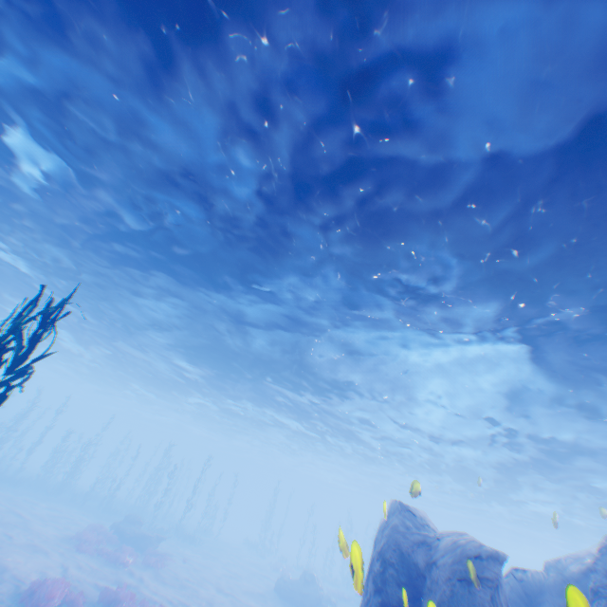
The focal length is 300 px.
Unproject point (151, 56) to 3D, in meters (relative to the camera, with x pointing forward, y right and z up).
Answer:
(6.66, -3.34, 5.42)

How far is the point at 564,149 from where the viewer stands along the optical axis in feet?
19.1

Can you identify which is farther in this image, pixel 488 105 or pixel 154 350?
pixel 154 350

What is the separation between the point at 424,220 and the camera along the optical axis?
7945 millimetres

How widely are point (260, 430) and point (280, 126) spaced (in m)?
39.0

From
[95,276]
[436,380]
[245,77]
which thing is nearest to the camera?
[245,77]

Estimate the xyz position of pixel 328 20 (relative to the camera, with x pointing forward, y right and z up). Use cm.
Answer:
(533, 44, 497)

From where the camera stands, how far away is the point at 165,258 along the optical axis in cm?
1308

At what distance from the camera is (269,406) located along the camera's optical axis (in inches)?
1114

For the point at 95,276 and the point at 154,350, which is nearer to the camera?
the point at 95,276

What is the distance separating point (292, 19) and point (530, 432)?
20437mm

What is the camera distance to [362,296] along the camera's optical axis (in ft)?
36.8

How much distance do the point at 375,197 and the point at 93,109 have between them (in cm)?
792

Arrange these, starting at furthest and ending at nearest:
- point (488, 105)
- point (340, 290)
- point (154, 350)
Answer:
1. point (154, 350)
2. point (340, 290)
3. point (488, 105)

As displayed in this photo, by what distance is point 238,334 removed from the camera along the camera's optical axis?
17234 mm

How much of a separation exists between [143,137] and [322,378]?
15.1 metres

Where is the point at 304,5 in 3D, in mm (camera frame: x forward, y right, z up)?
(5262, 25, 5171)

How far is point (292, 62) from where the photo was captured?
19.6 ft

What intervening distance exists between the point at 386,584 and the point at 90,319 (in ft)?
80.4

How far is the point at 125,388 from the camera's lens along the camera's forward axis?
4447 centimetres

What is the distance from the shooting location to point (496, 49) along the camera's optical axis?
5.01 m

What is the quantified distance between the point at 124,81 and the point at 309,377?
16351 millimetres

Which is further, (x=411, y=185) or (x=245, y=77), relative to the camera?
(x=411, y=185)
